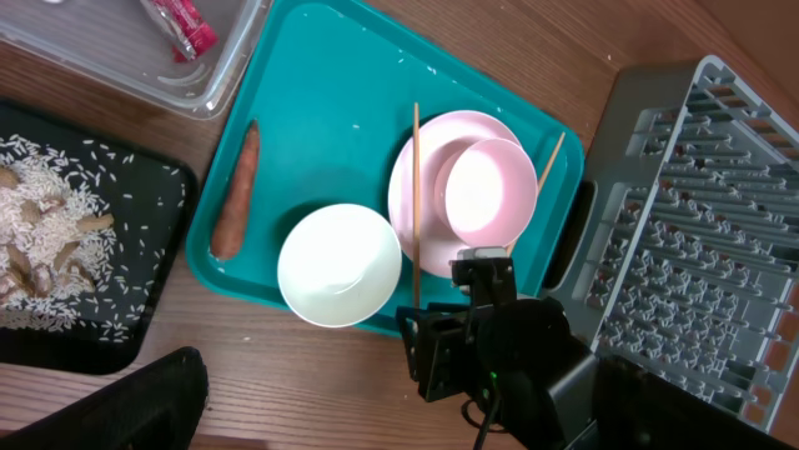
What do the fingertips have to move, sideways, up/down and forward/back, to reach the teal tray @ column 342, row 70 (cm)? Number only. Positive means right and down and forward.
(-5.7, -3.5, 35.1)
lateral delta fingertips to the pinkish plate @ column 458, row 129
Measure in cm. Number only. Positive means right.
6.2
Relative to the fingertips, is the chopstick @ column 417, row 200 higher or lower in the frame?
higher
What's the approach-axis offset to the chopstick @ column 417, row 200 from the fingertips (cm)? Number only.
32.0
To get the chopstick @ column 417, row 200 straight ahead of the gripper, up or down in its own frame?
down
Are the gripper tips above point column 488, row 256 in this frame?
no
